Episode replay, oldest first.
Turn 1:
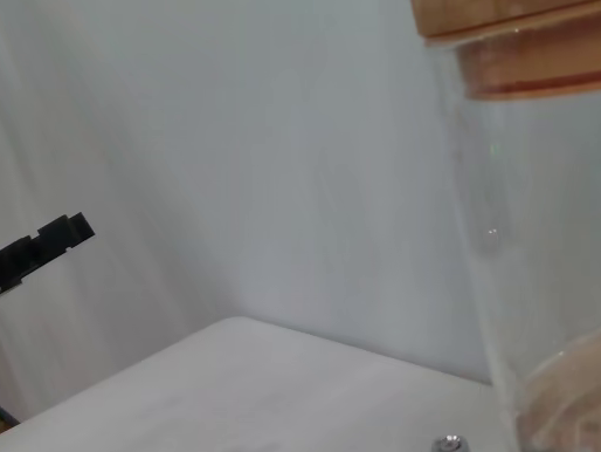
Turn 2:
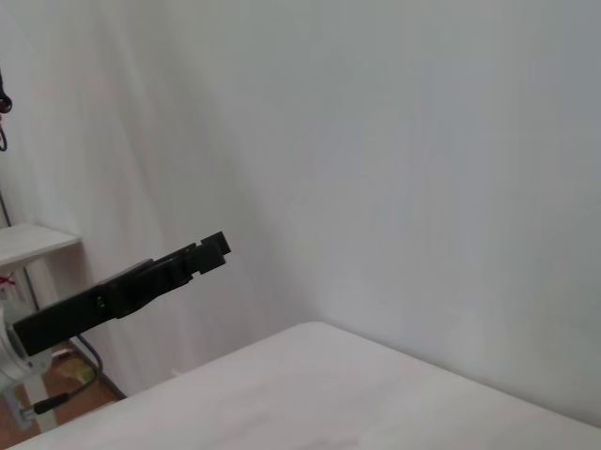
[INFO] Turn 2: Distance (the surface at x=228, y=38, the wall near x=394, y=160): 0.342 m
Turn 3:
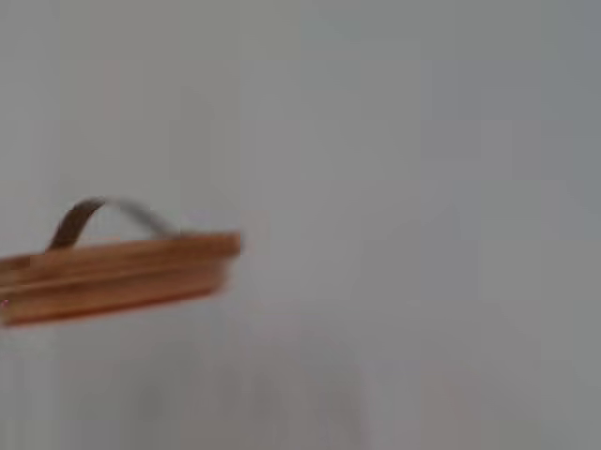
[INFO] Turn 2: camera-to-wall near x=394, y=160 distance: 0.610 m
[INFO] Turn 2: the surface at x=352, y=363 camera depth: 0.678 m
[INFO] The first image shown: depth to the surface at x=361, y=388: 0.637 m
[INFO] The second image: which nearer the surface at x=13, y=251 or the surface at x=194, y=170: the surface at x=194, y=170
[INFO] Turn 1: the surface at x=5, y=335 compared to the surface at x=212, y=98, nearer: the surface at x=212, y=98
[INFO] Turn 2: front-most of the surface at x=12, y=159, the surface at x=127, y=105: the surface at x=127, y=105
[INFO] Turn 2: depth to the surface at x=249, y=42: 0.766 m
